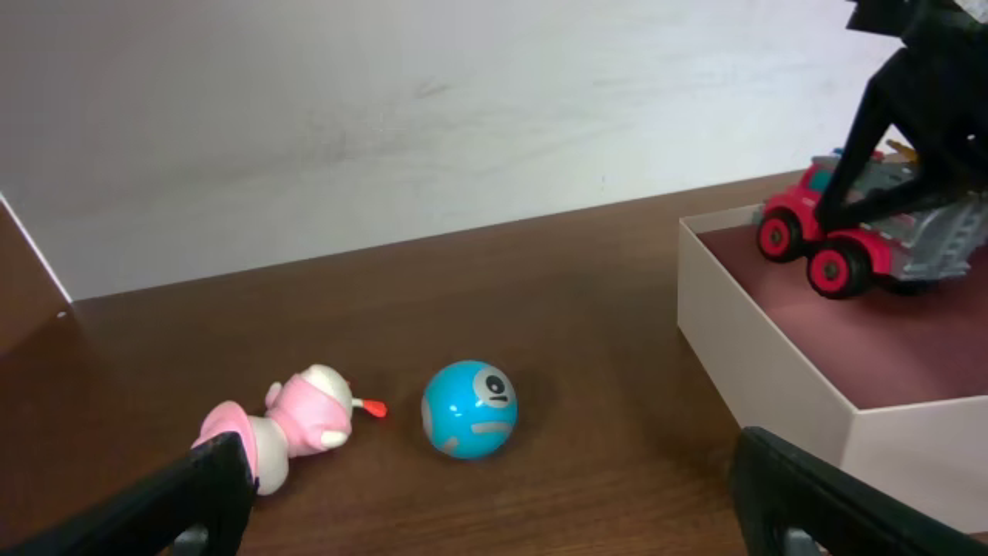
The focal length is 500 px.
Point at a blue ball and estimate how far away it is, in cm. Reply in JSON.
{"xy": [468, 400], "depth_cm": 28.8}
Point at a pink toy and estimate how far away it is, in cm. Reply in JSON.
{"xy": [303, 430], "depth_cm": 32.0}
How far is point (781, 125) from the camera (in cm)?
59.3
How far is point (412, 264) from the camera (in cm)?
57.7
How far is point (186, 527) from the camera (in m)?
0.075
